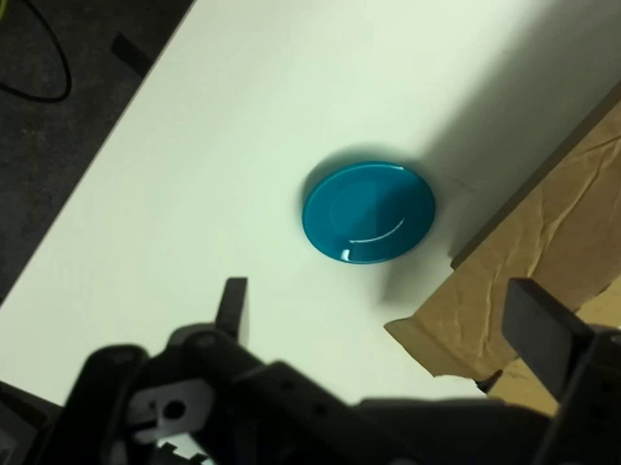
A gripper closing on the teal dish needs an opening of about 10.2 cm.
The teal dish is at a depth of 36.9 cm.
